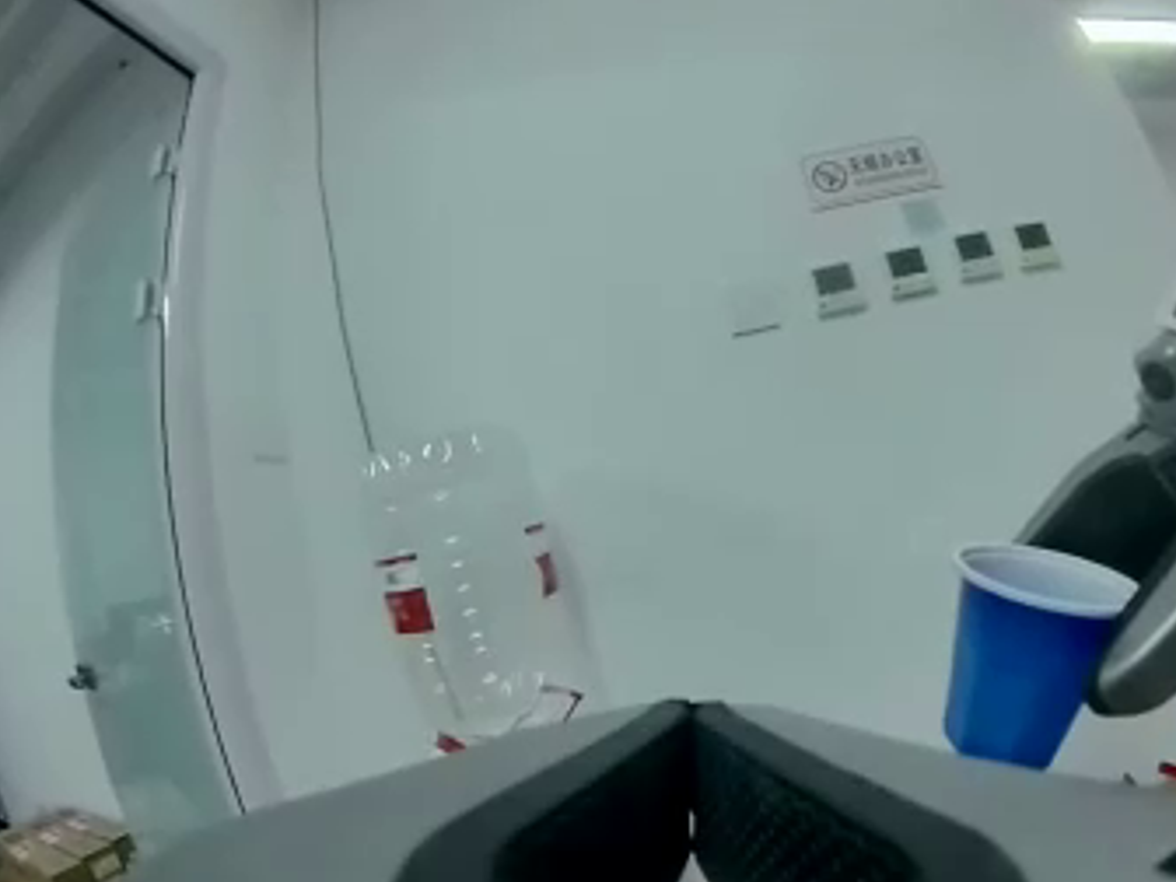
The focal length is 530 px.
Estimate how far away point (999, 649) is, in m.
0.161
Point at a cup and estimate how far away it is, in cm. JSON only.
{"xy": [1037, 656], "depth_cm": 15.0}
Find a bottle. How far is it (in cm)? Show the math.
Pixel: (460, 589)
Endpoints: (385, 613), (554, 556)
Size in pixels = sqrt((554 - 385)**2 + (613 - 556)**2) = 178 px
Physical size ~ 24.0 cm
Depth = focal length * physical size / size in pixels = 530 * 24.0 / 178 = 71.5 cm
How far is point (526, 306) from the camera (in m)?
0.956
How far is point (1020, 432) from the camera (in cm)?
82.2
